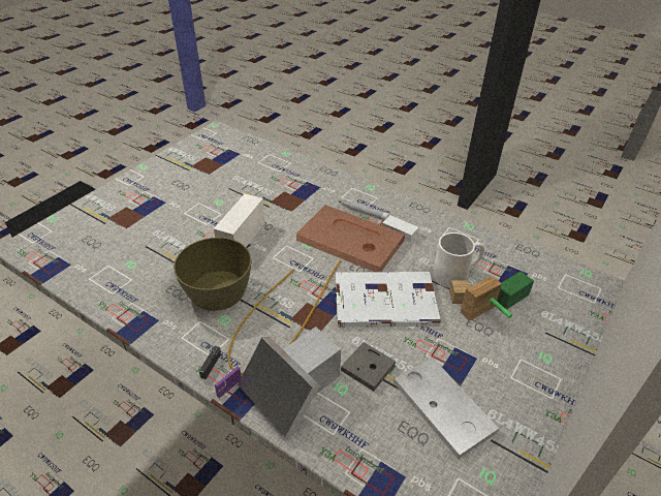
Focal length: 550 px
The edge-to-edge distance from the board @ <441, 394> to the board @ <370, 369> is 18mm.
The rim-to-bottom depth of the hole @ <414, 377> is 7mm.
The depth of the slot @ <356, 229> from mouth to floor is 5mm.
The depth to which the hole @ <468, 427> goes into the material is 3mm.
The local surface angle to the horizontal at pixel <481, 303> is 90 degrees.
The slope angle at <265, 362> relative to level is 54 degrees.
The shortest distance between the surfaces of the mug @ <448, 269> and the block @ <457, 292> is 11mm.
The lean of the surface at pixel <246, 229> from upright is 0 degrees.
